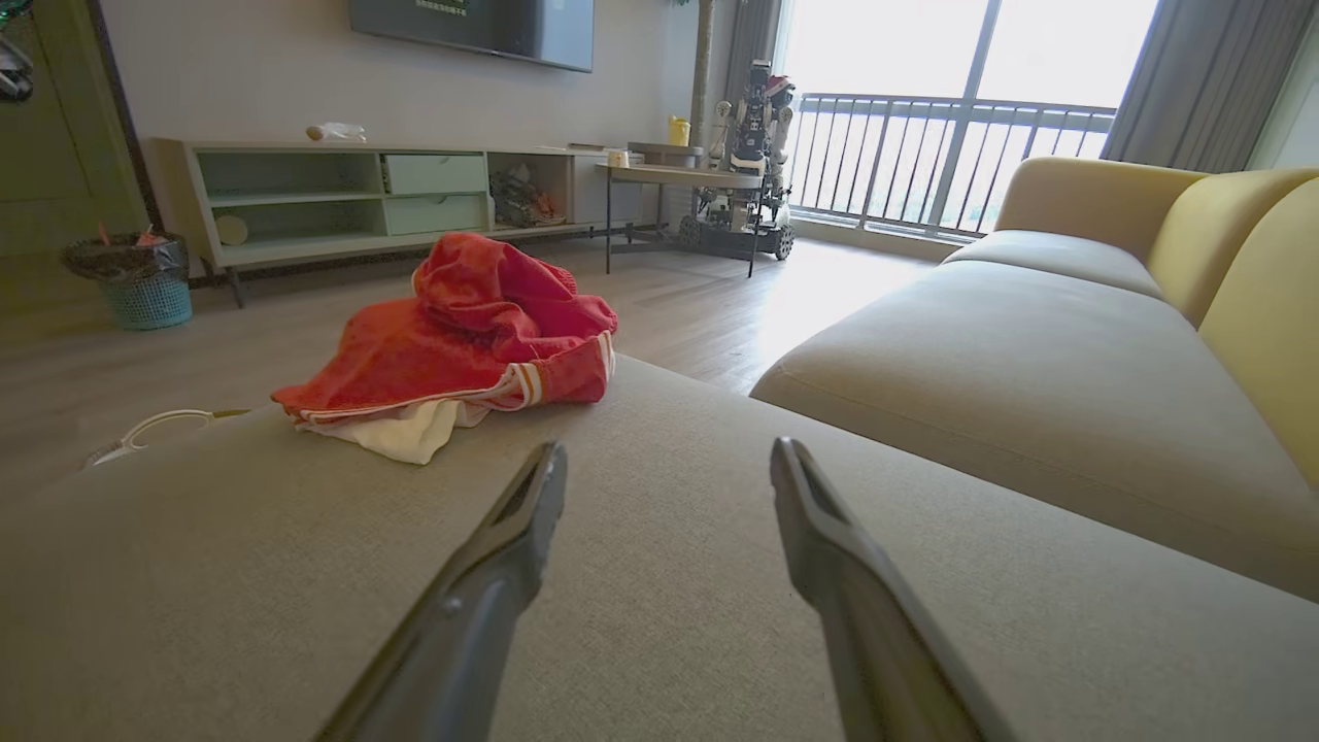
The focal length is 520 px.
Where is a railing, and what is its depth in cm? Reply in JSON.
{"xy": [877, 142], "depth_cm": 331.2}
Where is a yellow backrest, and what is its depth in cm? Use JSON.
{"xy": [1220, 207], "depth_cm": 120.5}
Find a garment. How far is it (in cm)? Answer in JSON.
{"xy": [497, 343], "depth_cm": 39.2}
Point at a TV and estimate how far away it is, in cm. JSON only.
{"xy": [523, 29], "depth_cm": 231.8}
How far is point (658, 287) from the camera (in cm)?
218.8
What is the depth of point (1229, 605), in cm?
24.4
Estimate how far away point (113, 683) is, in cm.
19.1
